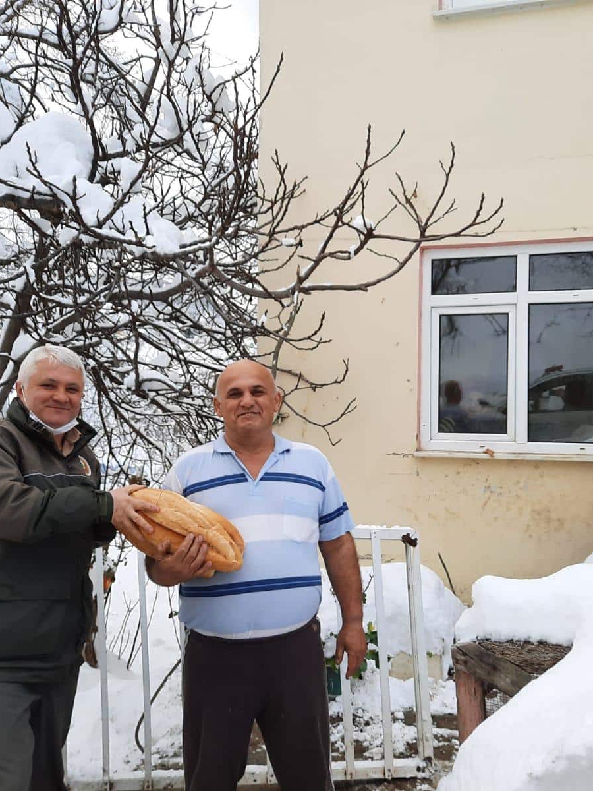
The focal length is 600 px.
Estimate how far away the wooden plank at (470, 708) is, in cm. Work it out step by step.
Opposite edges: (457, 667), (463, 742)
Actual span ≈ 27.9 cm
Span in pixels = √((463 − 457)² + (742 − 667)²) = 75 px
Distance = focal length × actual span ÷ span in pixels = 600 × 27.9 ÷ 75 = 223.2 cm
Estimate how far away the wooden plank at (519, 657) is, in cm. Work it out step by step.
Opposite edges: (478, 643), (569, 650)
Actual span ≈ 29.2 cm
Span in pixels = √((569 − 478)² + (650 − 643)²) = 91 px
Distance = focal length × actual span ÷ span in pixels = 600 × 29.2 ÷ 91 = 192.5 cm
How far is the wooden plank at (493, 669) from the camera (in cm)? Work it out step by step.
Opposite edges: (452, 655), (535, 678)
Actual span ≈ 28.7 cm
Span in pixels = √((535 − 452)² + (678 − 655)²) = 86 px
Distance = focal length × actual span ÷ span in pixels = 600 × 28.7 ÷ 86 = 200.2 cm
